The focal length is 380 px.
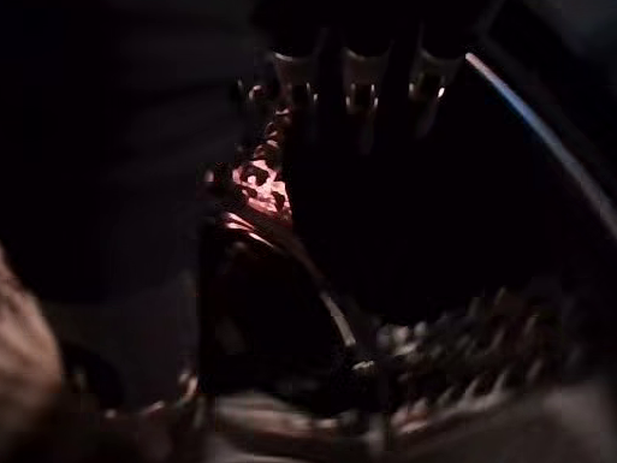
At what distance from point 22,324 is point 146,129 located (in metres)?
0.093

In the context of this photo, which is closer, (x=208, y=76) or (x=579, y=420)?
(x=208, y=76)

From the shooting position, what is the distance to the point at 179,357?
4.00 inches

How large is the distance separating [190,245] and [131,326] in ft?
0.083

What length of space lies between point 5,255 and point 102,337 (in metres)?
0.027

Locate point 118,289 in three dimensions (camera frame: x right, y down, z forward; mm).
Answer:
(-40, 12, 81)

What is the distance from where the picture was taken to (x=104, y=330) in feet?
0.289

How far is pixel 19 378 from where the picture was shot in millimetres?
111

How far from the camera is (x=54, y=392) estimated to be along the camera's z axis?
11.4 centimetres

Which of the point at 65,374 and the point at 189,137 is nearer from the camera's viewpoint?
the point at 189,137

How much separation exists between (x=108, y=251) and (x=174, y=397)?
56mm

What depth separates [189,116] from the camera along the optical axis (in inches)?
2.55

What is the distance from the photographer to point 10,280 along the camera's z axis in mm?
126

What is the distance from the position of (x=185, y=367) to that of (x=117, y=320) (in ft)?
0.087

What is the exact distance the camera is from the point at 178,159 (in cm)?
6.9

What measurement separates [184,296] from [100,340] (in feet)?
0.073

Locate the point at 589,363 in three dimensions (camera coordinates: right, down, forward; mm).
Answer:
(80, 38, 106)

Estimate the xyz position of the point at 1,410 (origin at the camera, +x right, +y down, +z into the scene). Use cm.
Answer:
(-8.8, 5.2, 10.9)

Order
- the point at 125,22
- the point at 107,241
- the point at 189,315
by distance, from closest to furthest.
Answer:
1. the point at 125,22
2. the point at 107,241
3. the point at 189,315

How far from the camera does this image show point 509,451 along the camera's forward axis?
101 mm

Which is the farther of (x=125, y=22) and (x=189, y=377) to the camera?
(x=189, y=377)

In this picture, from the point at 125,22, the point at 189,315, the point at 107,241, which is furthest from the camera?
the point at 189,315

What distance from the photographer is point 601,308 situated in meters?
0.118
